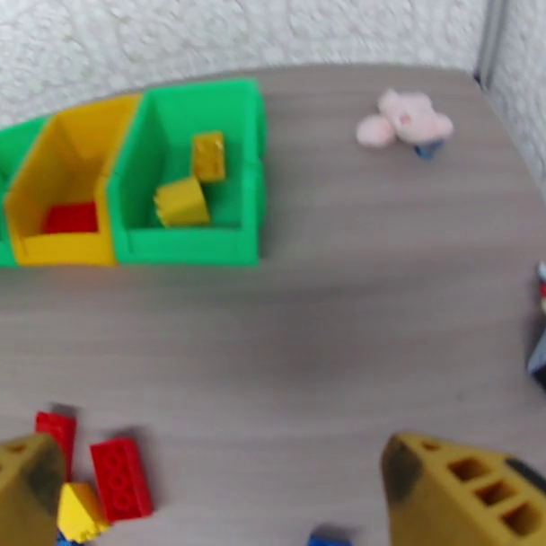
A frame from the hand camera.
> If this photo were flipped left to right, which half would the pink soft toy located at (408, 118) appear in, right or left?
left
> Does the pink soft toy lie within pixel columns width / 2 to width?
yes
